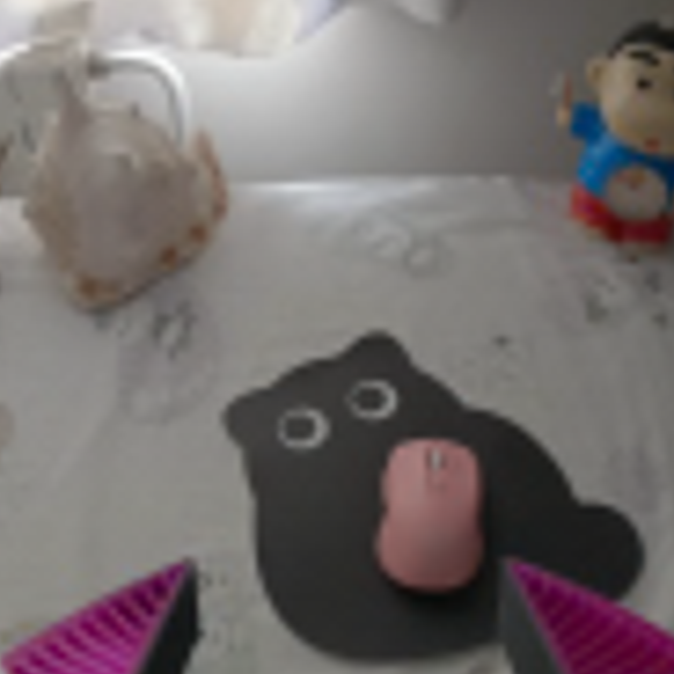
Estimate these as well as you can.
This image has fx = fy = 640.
- Please report the distance between the lens and the point at 384,406. Give it in cm. A rough figure will do. Digits only.
= 48
- What depth does the camera see the point at 384,509 at in cm? A rough figure will do. Digits only.
= 42
- Depth-wise, how much farther is the point at 509,142 than the point at 274,230 in cm? A rough figure will do. Digits only.
= 24
- depth from camera for the point at 245,32
Give it in cm. A rough figure will do. Digits only.
= 65
